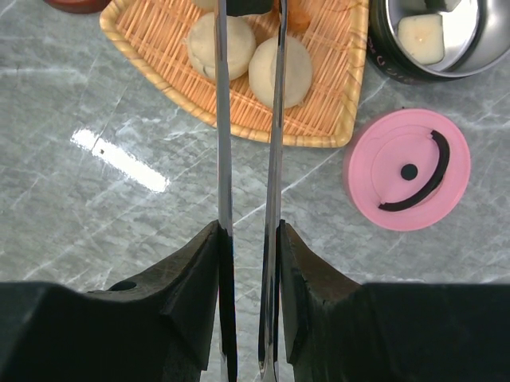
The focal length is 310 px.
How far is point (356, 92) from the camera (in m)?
0.27
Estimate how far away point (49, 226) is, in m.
0.33
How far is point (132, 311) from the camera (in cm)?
4.5
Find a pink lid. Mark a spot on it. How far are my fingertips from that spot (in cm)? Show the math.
Where the fingertips would meet: at (249, 228), depth: about 14.9 cm
Pink lid: at (408, 161), depth: about 30.6 cm
Forward = object depth - fingertip depth = 30.6 - 14.9 = 15.7 cm
Right of the fingertips: about 15.0 cm
Down from the fingertips: about -4.6 cm
Straight-line distance = sqrt(forward^2 + right^2 + down^2) = sqrt(15.7^2 + 15.0^2 + (-4.6)^2) = 22.2 cm
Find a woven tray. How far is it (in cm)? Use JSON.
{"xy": [147, 29], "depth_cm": 26.9}
